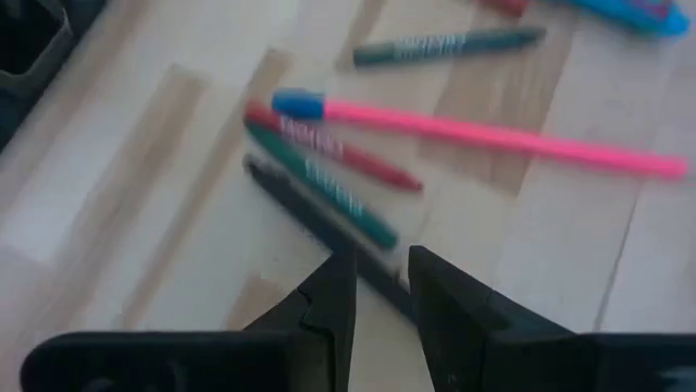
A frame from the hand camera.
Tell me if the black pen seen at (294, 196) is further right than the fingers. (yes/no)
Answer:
No
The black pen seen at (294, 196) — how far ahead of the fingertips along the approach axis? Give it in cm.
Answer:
Around 4.8 cm forward.
